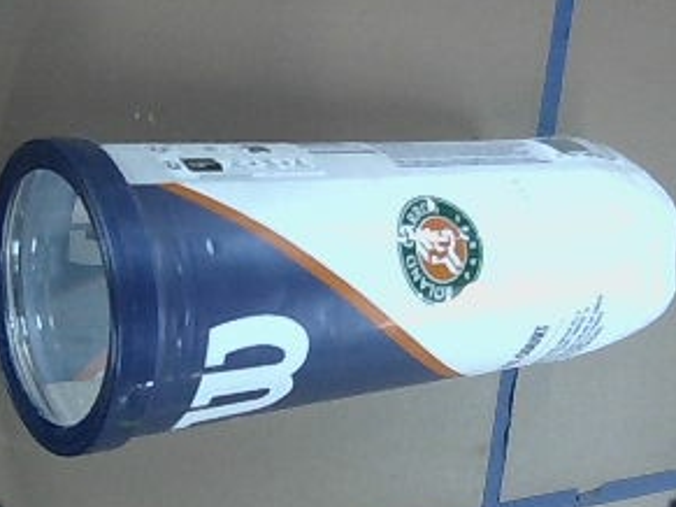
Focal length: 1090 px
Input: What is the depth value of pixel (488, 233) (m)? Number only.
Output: 0.305
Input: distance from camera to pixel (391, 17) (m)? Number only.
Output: 0.362
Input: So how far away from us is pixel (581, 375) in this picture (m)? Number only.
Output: 0.461
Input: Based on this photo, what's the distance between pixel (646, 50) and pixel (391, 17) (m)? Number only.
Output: 0.137
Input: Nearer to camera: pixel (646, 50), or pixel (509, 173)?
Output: pixel (509, 173)
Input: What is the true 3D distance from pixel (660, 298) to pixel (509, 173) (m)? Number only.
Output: 0.077
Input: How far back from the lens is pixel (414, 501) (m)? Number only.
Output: 0.411
